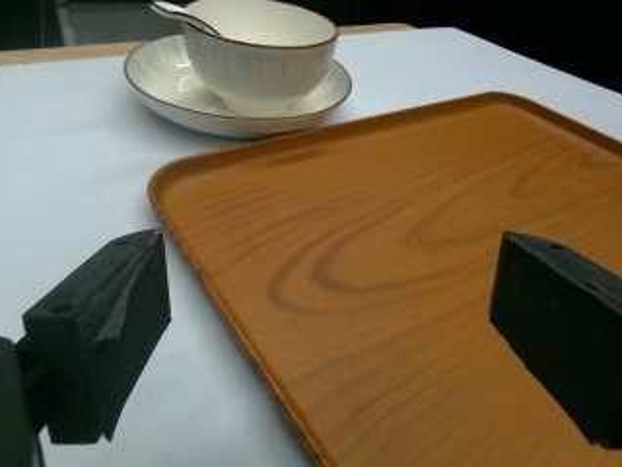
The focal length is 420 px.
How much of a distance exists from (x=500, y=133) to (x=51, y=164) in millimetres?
357

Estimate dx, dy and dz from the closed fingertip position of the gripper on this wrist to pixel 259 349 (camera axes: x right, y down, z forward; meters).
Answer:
(-0.027, 0.043, 0.066)

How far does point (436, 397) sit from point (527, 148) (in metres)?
0.268

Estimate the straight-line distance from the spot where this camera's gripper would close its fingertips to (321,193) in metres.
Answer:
0.164

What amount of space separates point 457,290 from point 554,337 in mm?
146

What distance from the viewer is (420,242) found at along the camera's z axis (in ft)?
0.824

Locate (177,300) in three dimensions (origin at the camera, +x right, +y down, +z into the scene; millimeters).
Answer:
(-63, 32, 195)

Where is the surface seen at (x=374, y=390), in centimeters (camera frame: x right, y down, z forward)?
(2.6, 6.4, 17.5)

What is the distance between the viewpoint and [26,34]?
1.353 metres

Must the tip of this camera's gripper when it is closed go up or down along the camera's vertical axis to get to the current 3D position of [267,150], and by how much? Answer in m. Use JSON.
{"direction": "up", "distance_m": 0.064}

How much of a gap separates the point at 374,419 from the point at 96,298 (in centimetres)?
13.1

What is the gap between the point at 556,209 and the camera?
30.0 cm

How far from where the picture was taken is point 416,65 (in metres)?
0.502

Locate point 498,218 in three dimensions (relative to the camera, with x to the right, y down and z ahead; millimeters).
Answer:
(122, -10, 281)

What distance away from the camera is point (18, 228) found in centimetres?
21.1

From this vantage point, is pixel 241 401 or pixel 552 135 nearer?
pixel 241 401

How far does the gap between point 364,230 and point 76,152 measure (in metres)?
0.195

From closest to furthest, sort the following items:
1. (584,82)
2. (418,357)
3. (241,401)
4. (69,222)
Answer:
(241,401)
(418,357)
(69,222)
(584,82)

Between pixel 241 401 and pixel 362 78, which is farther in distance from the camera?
pixel 362 78

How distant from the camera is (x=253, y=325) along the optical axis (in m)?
0.188

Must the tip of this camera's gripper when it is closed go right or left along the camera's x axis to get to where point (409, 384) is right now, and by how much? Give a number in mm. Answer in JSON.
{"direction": "right", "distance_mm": 37}

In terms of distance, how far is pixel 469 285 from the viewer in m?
0.230

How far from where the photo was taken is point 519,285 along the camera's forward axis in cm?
9.2

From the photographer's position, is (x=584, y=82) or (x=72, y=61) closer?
(x=72, y=61)

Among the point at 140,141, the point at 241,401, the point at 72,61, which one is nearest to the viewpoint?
the point at 241,401

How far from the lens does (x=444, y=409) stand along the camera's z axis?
17.4 cm

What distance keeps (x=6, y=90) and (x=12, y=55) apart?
5.74 inches
